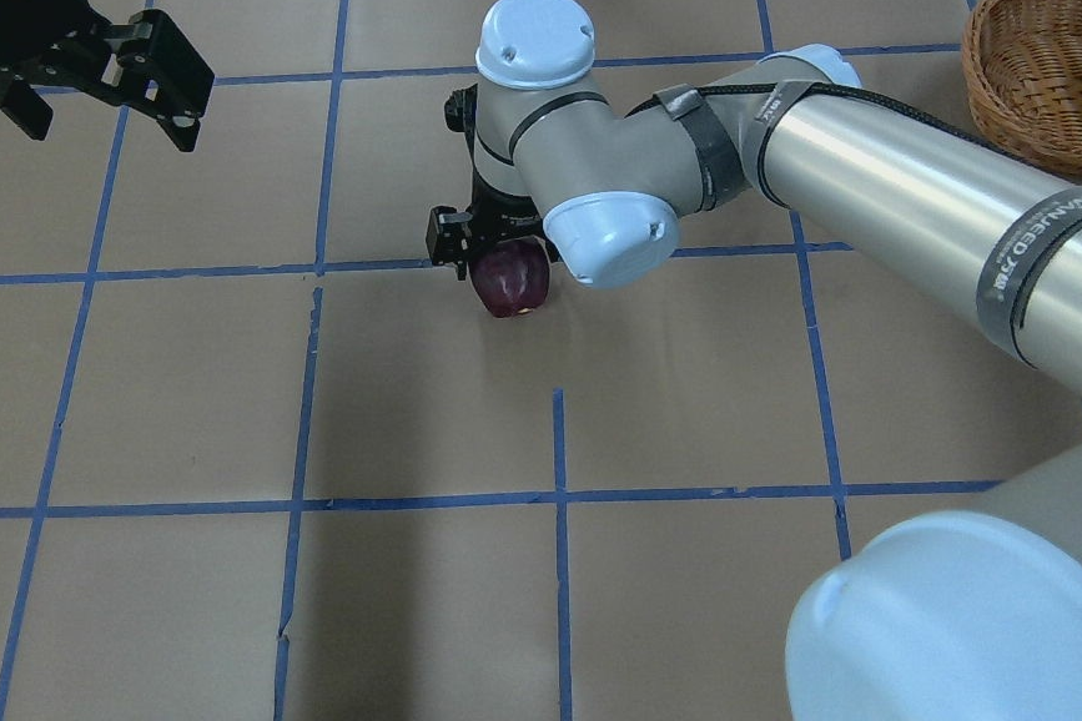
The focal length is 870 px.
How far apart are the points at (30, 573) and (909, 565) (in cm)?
80.7
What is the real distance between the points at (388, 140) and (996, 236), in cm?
69.5
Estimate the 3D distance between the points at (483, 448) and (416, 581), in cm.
12.9
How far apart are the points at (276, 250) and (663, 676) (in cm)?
54.9
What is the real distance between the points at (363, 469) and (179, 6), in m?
0.62
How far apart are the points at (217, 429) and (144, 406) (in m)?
0.08
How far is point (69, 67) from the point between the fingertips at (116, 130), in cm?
9.0
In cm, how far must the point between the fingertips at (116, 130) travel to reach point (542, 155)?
25.7
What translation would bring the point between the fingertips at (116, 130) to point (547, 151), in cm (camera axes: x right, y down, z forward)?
25.8, 0.9, 3.0
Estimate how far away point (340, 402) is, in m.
0.83
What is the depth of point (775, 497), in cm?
77.4
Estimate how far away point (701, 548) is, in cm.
76.3
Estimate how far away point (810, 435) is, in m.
0.80
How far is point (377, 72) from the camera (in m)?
0.99
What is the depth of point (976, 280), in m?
0.38
